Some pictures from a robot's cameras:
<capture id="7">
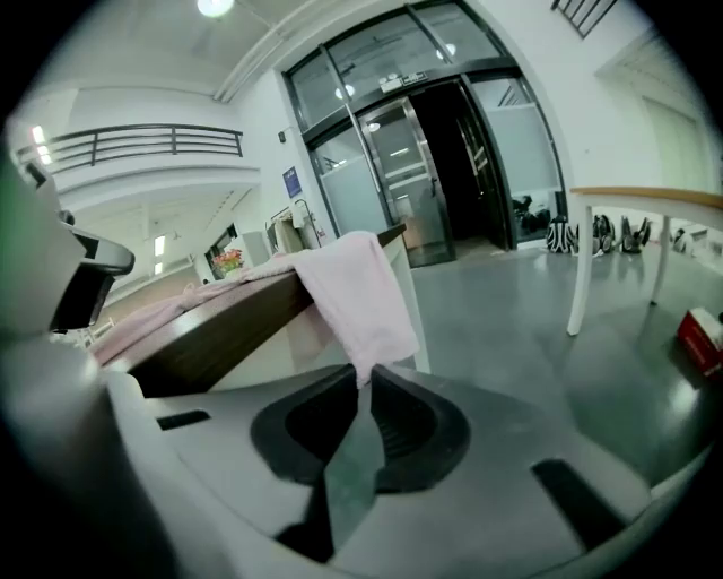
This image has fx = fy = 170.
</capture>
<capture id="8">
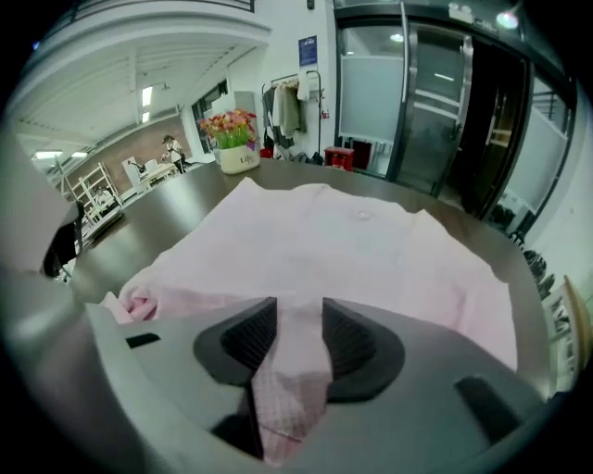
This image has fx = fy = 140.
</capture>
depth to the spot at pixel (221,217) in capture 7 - 3.43 m
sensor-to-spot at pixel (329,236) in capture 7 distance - 2.63 m
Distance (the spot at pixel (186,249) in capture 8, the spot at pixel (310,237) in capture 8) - 0.16 m
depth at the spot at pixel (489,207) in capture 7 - 2.03 m
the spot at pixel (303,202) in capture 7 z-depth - 2.38 m
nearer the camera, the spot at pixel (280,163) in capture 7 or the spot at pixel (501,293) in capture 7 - the spot at pixel (501,293) in capture 7
